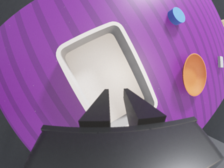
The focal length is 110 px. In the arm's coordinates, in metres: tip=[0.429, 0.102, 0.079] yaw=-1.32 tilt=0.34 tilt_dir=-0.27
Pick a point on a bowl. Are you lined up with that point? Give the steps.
Bowl: pixel (194, 74)
Where the gripper would land: (103, 85)
Gap right in the picture ≈ 0.301 m
Gap up in the picture ≈ 0.020 m
Picture right, in the arm's axes = (cos(yaw), sin(yaw)) = (cos(-1.32), sin(-1.32)) = (0.248, -0.969)
Picture up, in the arm's axes = (-sin(yaw), cos(yaw)) = (0.969, 0.248)
Move = gap right * picture right + gap up * picture up = 0.301 * (0.248, -0.969) + 0.020 * (0.969, 0.248) = (0.094, -0.287) m
Target = tip + move = (0.429, 0.102) + (0.094, -0.287) = (0.523, -0.185) m
Length of the move = sqrt(0.094^2 + (-0.287)^2) = 0.302 m
Lined up (within 0.02 m)? 0.302 >= 0.02, so no
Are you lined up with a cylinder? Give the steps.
Cylinder: pixel (176, 16)
Where the gripper would land: (103, 85)
Gap right in the picture ≈ 0.210 m
Gap up in the picture ≈ 0.193 m
Picture right, in the arm's axes = (cos(yaw), sin(yaw)) = (cos(-1.32), sin(-1.32)) = (0.248, -0.969)
Picture up, in the arm's axes = (-sin(yaw), cos(yaw)) = (0.969, 0.248)
Move = gap right * picture right + gap up * picture up = 0.210 * (0.248, -0.969) + 0.193 * (0.969, 0.248) = (0.239, -0.156) m
Target = tip + move = (0.429, 0.102) + (0.239, -0.156) = (0.668, -0.054) m
Length of the move = sqrt(0.239^2 + (-0.156)^2) = 0.285 m
Lined up (within 0.02 m)? 0.285 >= 0.02, so no
